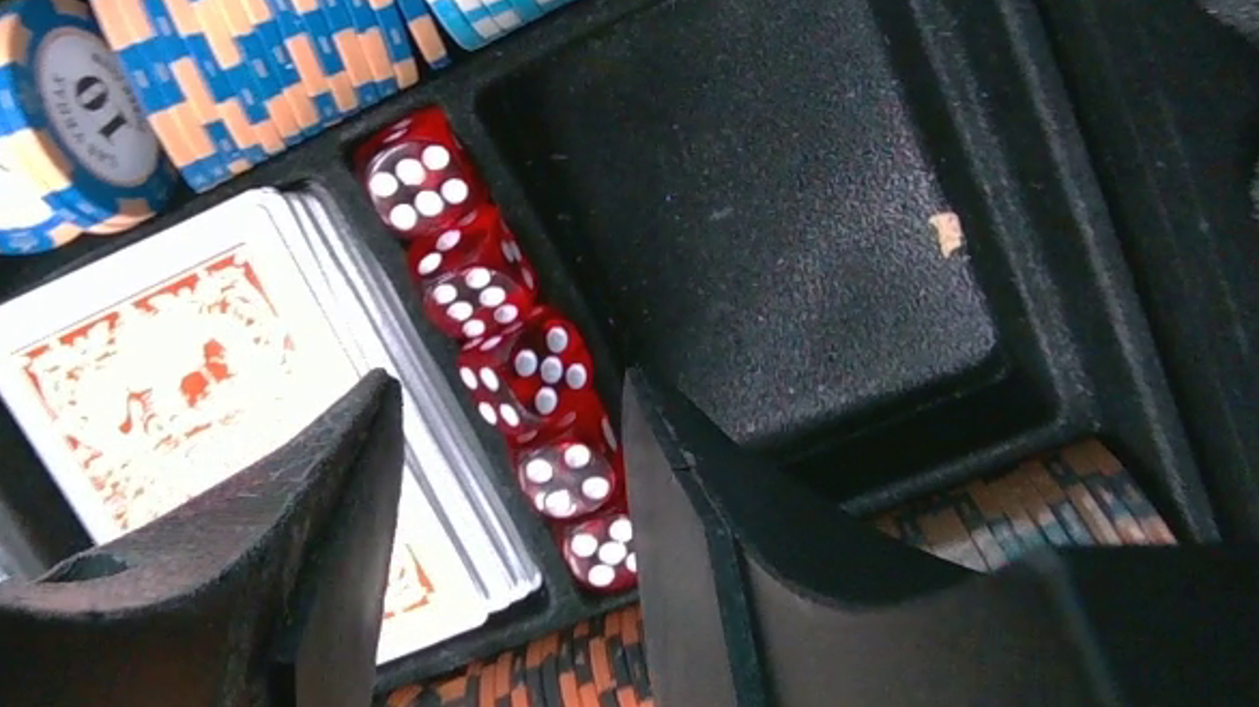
### What does the dice at 417,175 measure across? Use m. Leave out the unit.
0.018

### How far is the dice at 417,175 from where the picture was taken? Use m. Leave out the unit.
0.154

